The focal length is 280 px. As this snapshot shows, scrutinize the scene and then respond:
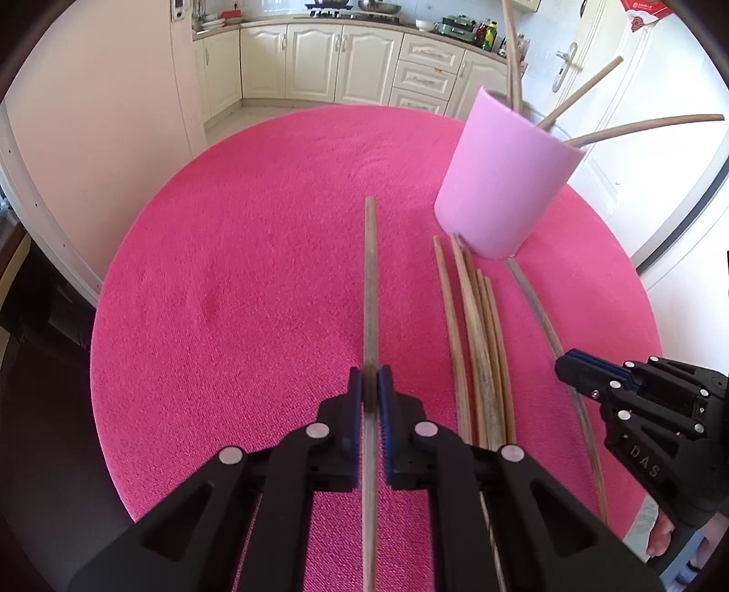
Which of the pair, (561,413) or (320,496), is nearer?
(320,496)

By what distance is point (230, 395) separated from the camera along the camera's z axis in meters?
0.125

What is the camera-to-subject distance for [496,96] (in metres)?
0.137

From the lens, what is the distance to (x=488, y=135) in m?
0.132

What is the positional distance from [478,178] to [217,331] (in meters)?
0.183

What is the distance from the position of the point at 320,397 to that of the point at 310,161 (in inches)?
7.94

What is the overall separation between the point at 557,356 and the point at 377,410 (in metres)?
0.138

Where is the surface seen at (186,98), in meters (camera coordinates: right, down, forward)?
(-0.246, -0.281, 0.241)

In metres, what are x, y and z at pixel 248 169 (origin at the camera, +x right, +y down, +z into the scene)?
(-0.105, -0.121, 0.214)

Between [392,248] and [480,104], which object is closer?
[480,104]

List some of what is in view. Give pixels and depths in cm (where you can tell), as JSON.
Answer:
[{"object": "round pink table", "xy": [255, 255], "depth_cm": 16.9}, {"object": "white door panel", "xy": [91, 114]}, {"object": "pink cup", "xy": [504, 178], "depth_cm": 14.3}, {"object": "lone chopstick", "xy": [370, 283], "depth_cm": 16.2}]

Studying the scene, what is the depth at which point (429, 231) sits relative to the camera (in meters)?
0.202

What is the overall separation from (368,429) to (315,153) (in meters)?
0.239

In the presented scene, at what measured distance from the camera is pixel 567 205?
276mm

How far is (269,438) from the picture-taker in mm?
118

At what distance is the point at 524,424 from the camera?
5.41 inches

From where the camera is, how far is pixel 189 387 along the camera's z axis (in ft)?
0.400

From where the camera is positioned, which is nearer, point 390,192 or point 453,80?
point 390,192
